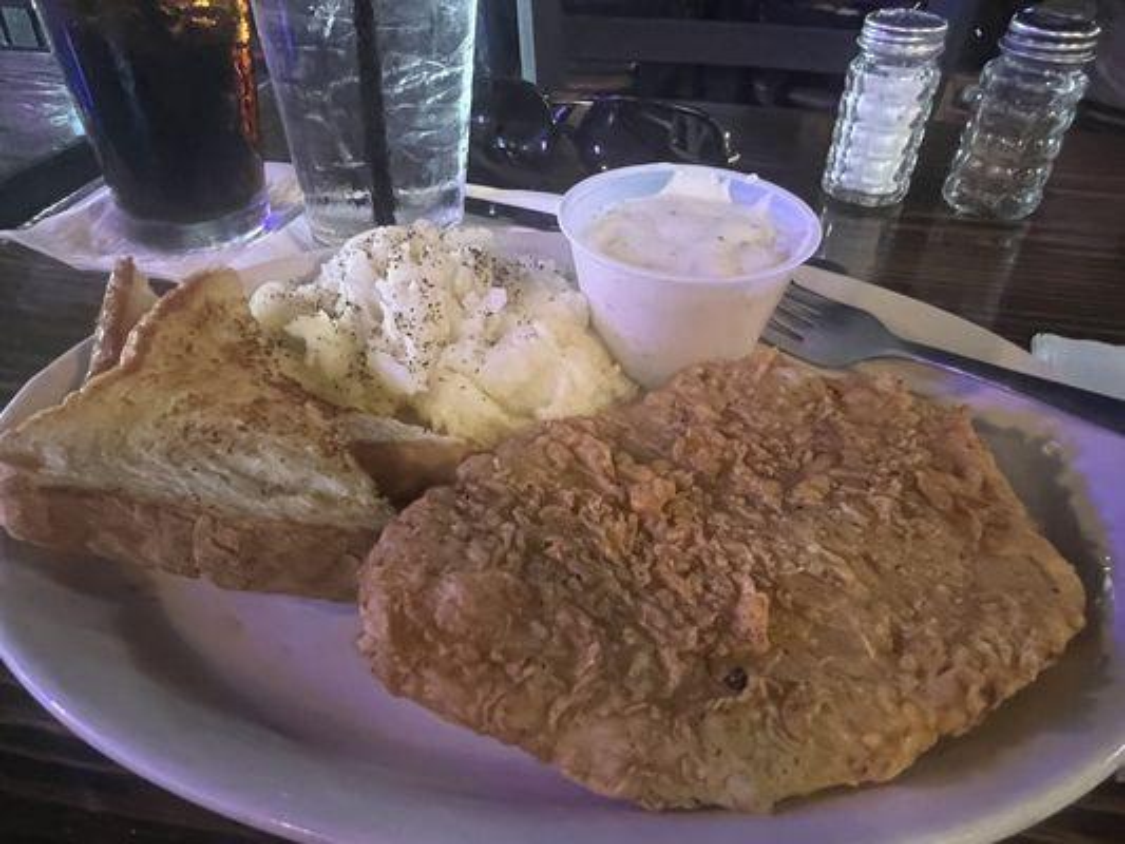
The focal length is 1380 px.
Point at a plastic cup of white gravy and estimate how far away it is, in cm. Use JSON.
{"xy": [682, 260], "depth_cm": 44.3}
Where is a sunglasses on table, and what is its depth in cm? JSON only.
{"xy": [589, 129], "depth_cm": 64.8}
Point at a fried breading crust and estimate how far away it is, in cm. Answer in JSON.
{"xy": [722, 587], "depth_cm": 34.5}
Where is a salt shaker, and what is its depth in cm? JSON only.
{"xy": [885, 106], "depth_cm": 58.4}
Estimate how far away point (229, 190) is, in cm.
54.8
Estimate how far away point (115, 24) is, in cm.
49.0
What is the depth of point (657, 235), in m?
0.454
